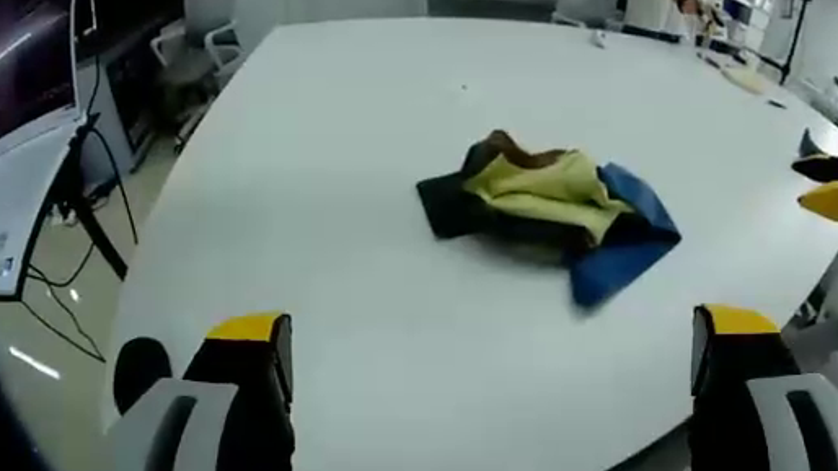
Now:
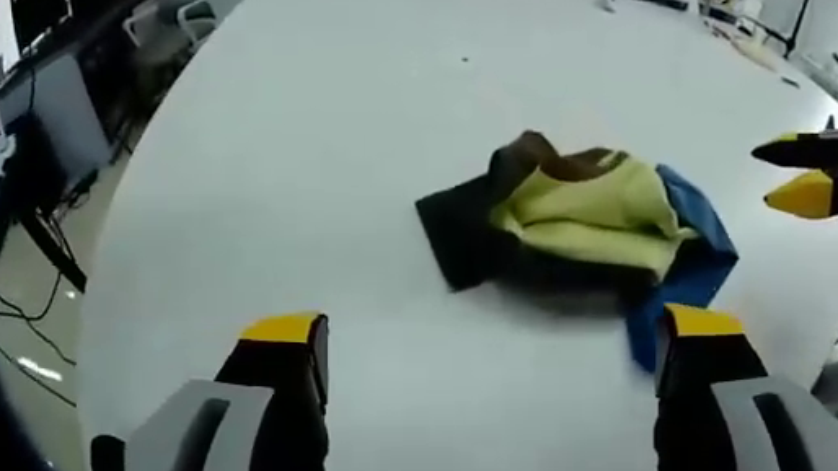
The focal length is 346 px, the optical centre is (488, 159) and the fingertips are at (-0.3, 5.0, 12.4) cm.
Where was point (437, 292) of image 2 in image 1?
[426, 245]
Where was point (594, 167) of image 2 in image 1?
[550, 160]
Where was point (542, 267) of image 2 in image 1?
[505, 225]
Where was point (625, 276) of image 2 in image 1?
[567, 234]
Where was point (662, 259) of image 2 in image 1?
[598, 224]
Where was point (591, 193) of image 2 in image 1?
[542, 175]
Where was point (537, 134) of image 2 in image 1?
[502, 132]
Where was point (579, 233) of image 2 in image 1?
[532, 201]
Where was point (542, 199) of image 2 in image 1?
[507, 180]
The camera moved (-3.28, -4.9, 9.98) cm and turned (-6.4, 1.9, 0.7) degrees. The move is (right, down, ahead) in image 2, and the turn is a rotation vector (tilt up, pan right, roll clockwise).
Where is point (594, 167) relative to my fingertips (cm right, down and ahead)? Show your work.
Same point in image 1: (550, 160)
Lens distortion: small
Corrected for the turn = (550, 160) rotated by (6.4, -1.9, -0.7) degrees = (538, 121)
Disparity in x = 538 - 594 = -56 px
Pixels from centre = 538 - 488 = 50 px
Depth = (focal length · move right - pixels from centre · move ahead) / disparity = (346 · (-3.28) - 50 · 9.98) / (-56) = (-1134.88 - 499) / (-56) = -1633.88 / (-56) = 29.2 cm
Right of the camera ≈ 9.2 cm
Down from the camera ≈ 0.6 cm
Offset = (right, down, depth) - fingertips = (9.2, 0.6, 29.2) - (-0.3, 5.0, 12.4) = (9.5, -4.4, 16.8) cm
Would closing now pinch that exact spot? no
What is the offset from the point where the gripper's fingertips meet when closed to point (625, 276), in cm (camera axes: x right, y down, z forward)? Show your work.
Same point in image 1: (567, 234)
Lens distortion: too large to triangulate
Depth ≈ 22.5 cm
Right of the camera ≈ 9.8 cm
Down from the camera ≈ 8.4 cm
Offset = (right, down, depth) - fingertips = (9.8, 8.4, 22.5) - (-0.3, 5.0, 12.4) = (10.1, 3.4, 10.1) cm
Would closing now pinch that exact spot? no
